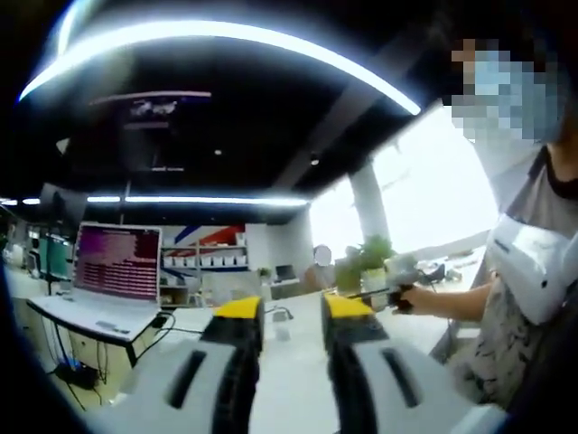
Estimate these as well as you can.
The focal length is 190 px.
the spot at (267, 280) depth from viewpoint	3.29 metres
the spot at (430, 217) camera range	2.09 metres
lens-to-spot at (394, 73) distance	1.56 metres
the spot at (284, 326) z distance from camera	0.48 metres
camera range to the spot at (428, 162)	2.08 metres
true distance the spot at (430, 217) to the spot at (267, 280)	2.87 metres
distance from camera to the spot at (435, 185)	2.00 metres
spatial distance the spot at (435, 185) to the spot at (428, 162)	0.35 metres
